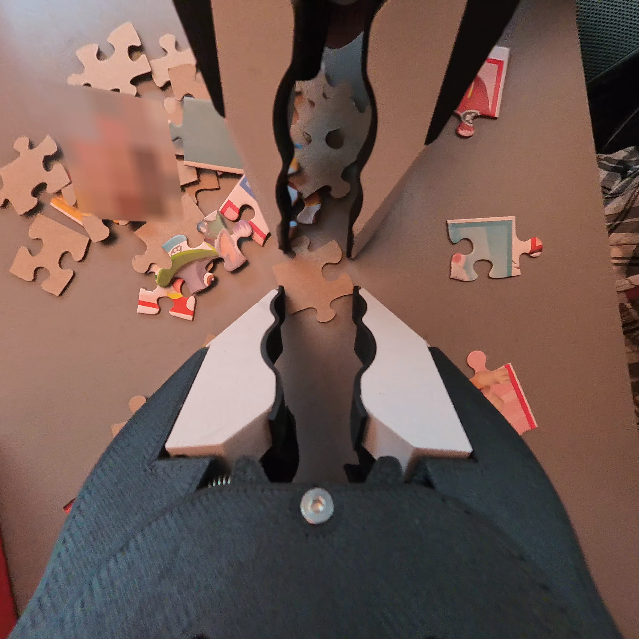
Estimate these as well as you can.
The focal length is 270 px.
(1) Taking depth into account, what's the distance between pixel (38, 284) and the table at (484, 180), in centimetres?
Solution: About 26.9 centimeters, straight-line.
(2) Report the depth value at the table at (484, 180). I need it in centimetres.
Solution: Somewhere near 15.3 centimeters.
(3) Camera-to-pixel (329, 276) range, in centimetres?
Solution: It's 15.5 centimeters away.
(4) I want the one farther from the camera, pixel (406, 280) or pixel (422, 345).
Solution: Pixel (406, 280).
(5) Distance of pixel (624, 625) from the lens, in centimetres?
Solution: It's 14.5 centimeters away.
